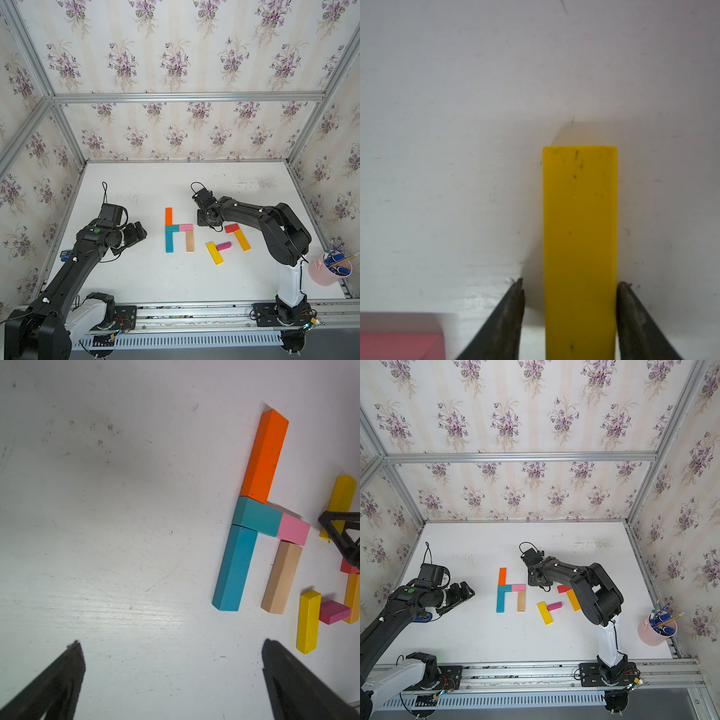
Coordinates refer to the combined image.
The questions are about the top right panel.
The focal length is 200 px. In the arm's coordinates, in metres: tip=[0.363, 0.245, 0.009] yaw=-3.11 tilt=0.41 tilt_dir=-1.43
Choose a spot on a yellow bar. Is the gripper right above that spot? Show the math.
Yellow bar: pixel (580, 243)
Going straight down, the gripper lands at: (573, 296)
Error right in the picture ≈ 0.002 m
Error up in the picture ≈ 0.028 m
Picture right, in the arm's axes = (cos(yaw), sin(yaw)) = (cos(-3.11), sin(-3.11)) = (-1.000, -0.032)
Picture up, in the arm's axes = (-sin(yaw), cos(yaw)) = (0.032, -1.000)
Move = error right · picture right + error up · picture up = 0.002 · (-1.000, -0.032) + 0.028 · (0.032, -1.000) = (-0.001, -0.028) m
Target = tip + move = (0.363, 0.245) + (-0.001, -0.028) = (0.362, 0.217) m
Length of the move = √((-0.001)² + (-0.028)²) = 0.028 m
Lined up (within 0.02 m)? 0.028 ≥ 0.02, so no
